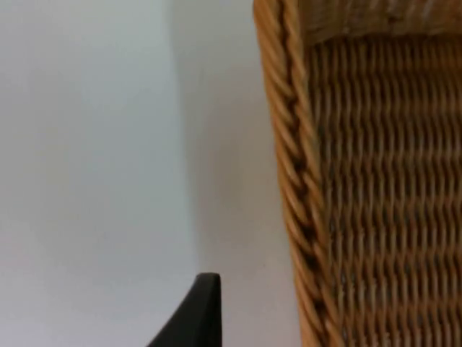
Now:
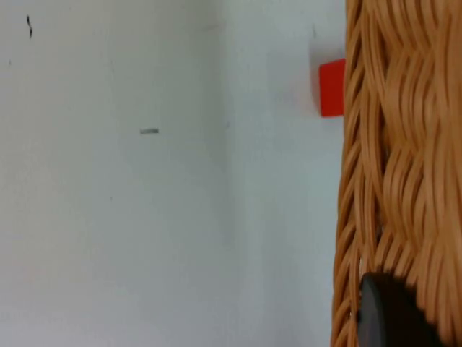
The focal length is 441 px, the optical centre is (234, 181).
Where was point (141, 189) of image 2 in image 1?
out of view
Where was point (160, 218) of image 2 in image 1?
out of view
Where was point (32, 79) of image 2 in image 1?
out of view
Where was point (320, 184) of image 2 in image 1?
out of view
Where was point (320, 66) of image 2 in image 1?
out of view
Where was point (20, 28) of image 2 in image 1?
out of view
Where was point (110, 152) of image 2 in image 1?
out of view
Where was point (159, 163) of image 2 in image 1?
out of view
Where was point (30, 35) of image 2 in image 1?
out of view
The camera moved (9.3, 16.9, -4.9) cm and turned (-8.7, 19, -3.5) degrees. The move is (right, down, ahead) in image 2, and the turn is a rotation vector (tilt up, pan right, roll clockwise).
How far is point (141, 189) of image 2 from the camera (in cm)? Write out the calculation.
In image 1: out of view, so can't triangulate
Depth ≈ 31.9 cm
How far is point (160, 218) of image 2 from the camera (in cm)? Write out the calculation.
In image 1: out of view, so can't triangulate
Depth ≈ 32.8 cm
